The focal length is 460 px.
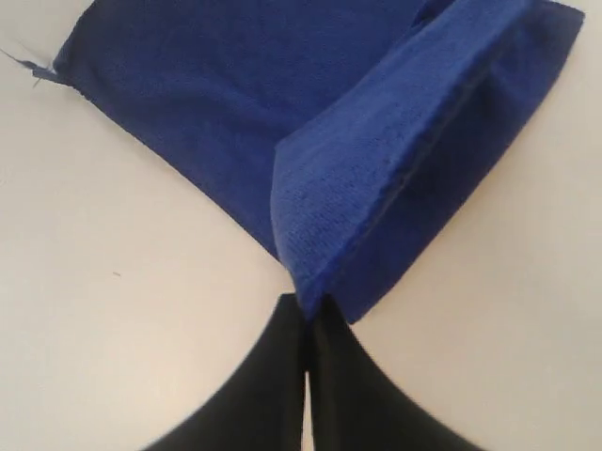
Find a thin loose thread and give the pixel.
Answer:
(21, 62)

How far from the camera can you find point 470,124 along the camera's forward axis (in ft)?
1.169

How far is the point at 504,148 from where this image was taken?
1.194 feet

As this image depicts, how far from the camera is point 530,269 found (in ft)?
1.171

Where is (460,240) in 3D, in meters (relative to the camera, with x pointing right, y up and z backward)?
(0.125, -0.028, -0.360)

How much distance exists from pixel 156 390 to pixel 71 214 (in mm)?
150

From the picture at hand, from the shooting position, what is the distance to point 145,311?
35.6 centimetres

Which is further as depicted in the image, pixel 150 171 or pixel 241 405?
pixel 150 171

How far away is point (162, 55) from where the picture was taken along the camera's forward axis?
36.2cm

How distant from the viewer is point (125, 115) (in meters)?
0.357

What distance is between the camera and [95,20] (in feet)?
1.230

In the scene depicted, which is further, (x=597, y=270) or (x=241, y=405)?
(x=597, y=270)

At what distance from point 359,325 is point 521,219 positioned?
0.150m

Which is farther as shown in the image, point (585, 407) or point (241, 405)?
point (585, 407)

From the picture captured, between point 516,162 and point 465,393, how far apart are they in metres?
0.181

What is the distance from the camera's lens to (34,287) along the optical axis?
1.180 feet

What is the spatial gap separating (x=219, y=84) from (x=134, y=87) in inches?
2.55

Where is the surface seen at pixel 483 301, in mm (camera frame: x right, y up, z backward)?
(140, -74, -355)
